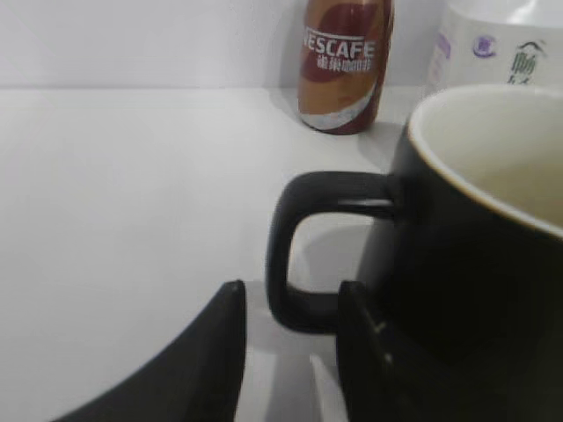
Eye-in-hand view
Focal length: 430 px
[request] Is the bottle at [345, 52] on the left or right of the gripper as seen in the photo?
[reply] right
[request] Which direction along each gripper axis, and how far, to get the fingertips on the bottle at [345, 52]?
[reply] right 3.4 cm, up 6.0 cm, forward 17.0 cm
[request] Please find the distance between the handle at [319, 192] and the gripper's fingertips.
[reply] 3.6 cm
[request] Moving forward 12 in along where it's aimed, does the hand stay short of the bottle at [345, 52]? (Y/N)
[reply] N
